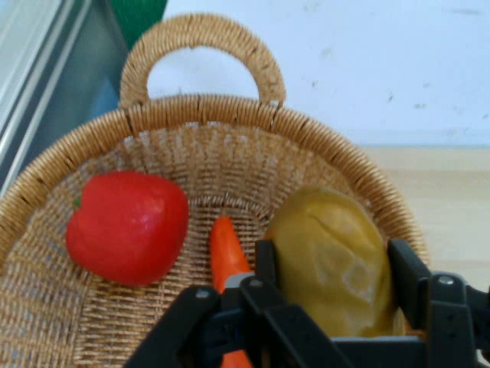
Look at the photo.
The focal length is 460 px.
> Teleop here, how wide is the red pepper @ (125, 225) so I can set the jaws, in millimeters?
70 mm
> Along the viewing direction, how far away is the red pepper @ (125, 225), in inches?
11.0 in
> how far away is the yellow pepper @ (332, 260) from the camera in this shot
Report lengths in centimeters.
16.7 cm
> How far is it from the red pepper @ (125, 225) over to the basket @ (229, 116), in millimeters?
102 mm
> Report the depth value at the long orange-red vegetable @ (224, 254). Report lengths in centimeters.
30.4 cm
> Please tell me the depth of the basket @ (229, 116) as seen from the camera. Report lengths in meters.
0.318 m
